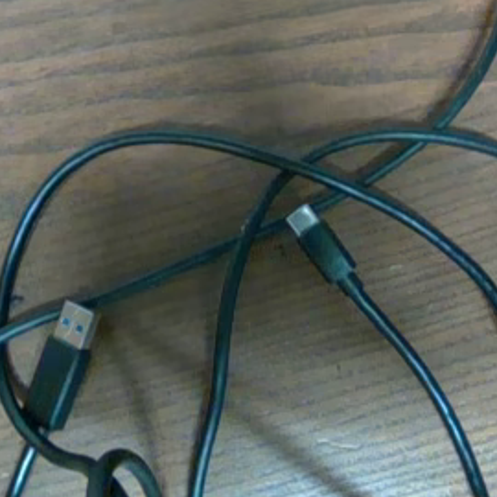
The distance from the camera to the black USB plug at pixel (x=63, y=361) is 7 inches.
